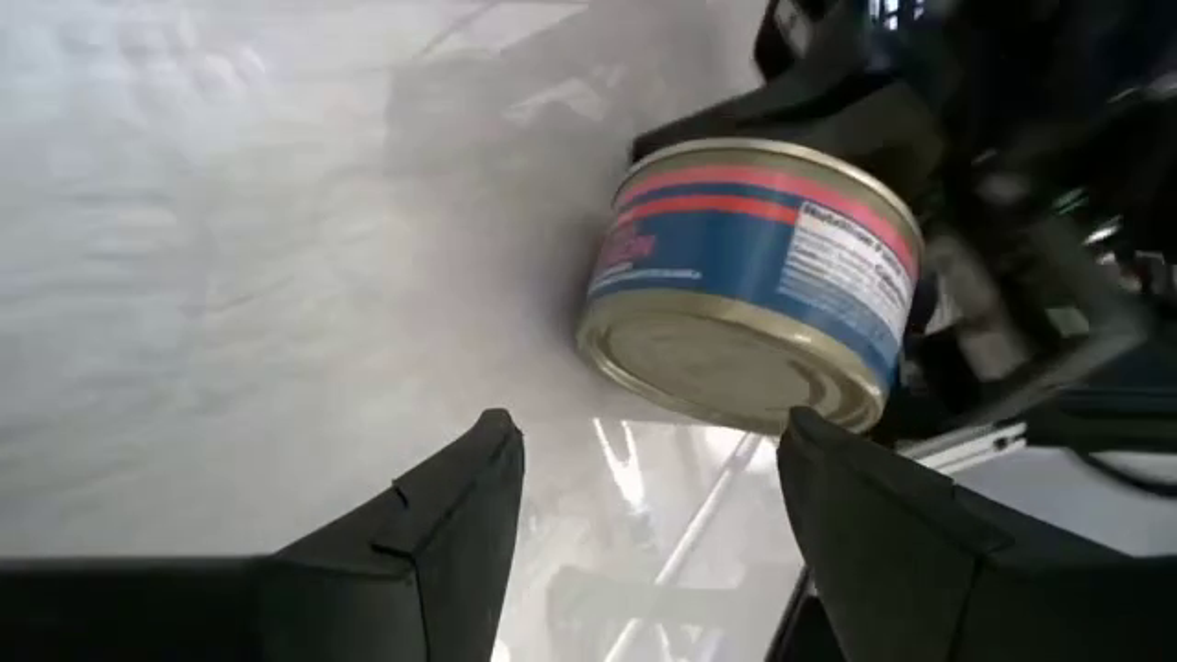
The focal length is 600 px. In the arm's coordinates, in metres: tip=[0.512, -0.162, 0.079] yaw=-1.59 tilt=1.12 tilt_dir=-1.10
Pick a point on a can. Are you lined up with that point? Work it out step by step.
Can: at (758, 267)
Spot straight below the gripper: (439, 432)
Error right in the picture ≈ 0.028 m
Error up in the picture ≈ 0.036 m
Picture right, in the arm's axes = (cos(yaw), sin(yaw)) = (cos(-1.59), sin(-1.59)) = (-0.019, -1.000)
Picture up, in the arm's axes = (-sin(yaw), cos(yaw)) = (1.000, -0.019)
Move = error right × picture right + error up × picture up = 0.028 × (-0.019, -1.000) + 0.036 × (1.000, -0.019) = (0.035, -0.029) m
Goal = tip + move = (0.512, -0.162) + (0.035, -0.029) = (0.547, -0.191) m
Length of the move = √(0.035² + (-0.029)²) = 0.045 m
Lined up (within 0.02 m)? 0.045 ≥ 0.02, so no
